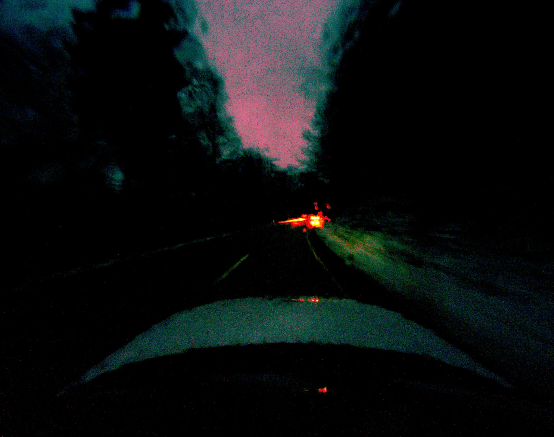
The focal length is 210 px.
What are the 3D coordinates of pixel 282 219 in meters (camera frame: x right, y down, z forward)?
(0.32, 0.56, 52.93)

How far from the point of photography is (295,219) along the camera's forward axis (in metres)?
61.0

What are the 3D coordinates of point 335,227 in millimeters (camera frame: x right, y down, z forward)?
(4747, 871, 18009)

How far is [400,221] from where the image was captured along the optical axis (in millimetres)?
7966

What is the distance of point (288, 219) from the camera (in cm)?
5900

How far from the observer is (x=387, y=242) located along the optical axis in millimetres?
7671

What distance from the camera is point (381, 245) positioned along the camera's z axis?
25.6ft

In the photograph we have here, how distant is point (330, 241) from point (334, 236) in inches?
90.5

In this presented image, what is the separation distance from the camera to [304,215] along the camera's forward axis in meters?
71.6

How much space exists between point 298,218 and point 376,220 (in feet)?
179

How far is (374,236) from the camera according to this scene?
906cm

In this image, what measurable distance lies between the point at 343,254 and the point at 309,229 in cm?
1694

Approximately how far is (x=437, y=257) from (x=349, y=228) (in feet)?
25.3

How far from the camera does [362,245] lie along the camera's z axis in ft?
29.8

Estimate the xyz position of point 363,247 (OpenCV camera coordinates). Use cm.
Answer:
(355, 127, 895)

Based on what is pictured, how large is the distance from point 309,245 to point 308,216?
164ft

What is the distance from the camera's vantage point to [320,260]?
7.33 meters
